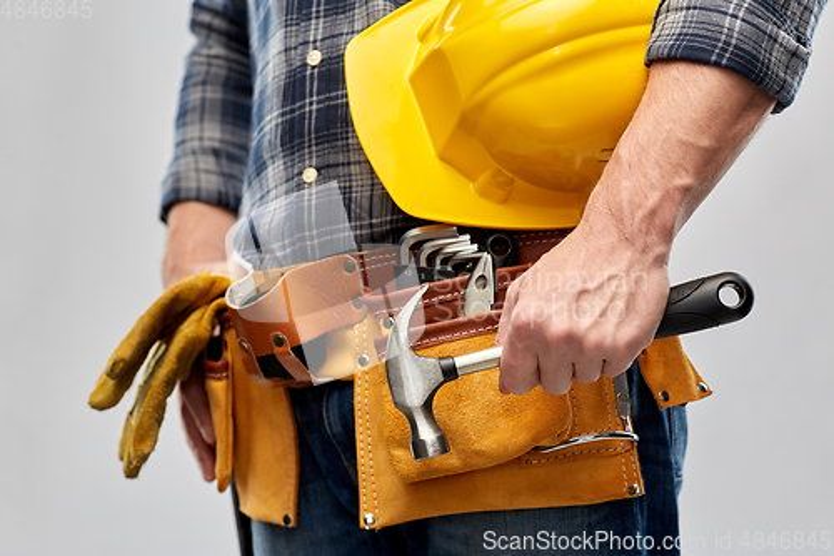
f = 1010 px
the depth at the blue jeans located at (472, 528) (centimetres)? roughly 86.9 centimeters
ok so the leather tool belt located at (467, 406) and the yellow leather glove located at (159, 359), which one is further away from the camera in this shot the yellow leather glove
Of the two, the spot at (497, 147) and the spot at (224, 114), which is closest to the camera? the spot at (497, 147)
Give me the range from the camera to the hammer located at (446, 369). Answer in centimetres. roughly 77.9 centimeters
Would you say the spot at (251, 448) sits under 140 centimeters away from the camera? yes
